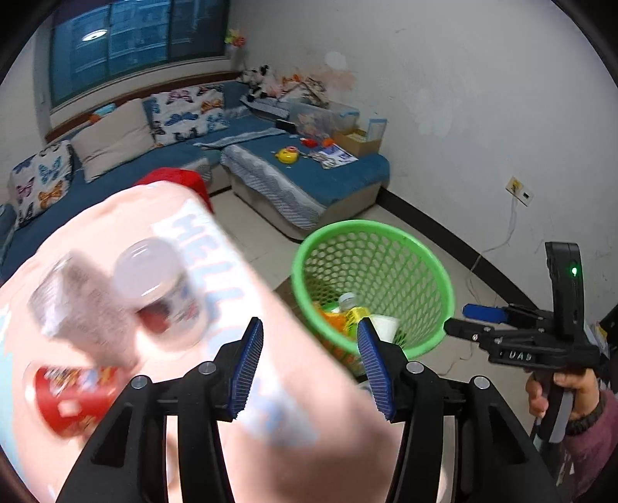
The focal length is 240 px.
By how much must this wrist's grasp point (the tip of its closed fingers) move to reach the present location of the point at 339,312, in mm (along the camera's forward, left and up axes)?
(381, -70, -75)

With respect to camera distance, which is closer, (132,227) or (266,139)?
(132,227)

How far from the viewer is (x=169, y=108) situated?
1.246 meters

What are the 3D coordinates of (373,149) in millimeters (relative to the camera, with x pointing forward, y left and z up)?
(1357, -420, 720)

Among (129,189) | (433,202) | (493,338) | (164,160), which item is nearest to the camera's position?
(493,338)

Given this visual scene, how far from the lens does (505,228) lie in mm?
1017

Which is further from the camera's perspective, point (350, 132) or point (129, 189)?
point (350, 132)

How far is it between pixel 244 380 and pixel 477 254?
158.9 cm

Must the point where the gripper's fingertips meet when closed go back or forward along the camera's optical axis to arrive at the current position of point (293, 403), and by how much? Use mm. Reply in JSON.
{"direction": "forward", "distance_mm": 64}

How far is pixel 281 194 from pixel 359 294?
28.13 inches

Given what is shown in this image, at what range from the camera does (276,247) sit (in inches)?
48.59

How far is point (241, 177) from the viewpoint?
4.043 feet

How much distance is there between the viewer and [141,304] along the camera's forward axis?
6.01 inches

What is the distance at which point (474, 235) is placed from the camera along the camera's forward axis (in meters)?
1.197

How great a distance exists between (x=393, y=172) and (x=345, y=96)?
2.073 feet

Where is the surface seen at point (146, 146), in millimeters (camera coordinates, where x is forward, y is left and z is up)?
(1232, 1129, 811)

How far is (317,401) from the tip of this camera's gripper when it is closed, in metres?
0.118

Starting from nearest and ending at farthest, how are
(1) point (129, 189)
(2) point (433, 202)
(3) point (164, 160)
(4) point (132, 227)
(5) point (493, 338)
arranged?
(5) point (493, 338) < (4) point (132, 227) < (1) point (129, 189) < (3) point (164, 160) < (2) point (433, 202)

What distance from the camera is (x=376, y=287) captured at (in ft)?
1.708

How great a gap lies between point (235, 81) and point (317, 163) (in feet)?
4.361

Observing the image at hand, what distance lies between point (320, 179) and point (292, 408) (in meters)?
1.046

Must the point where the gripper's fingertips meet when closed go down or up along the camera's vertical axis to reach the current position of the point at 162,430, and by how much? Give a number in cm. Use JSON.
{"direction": "down", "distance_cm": 2.3}

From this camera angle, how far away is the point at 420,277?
0.421 metres

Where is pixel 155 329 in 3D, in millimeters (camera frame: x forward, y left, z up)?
(176, 137, -60)

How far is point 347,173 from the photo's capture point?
116.9cm

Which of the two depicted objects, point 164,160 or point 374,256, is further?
point 164,160

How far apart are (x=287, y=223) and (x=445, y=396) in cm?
117.4
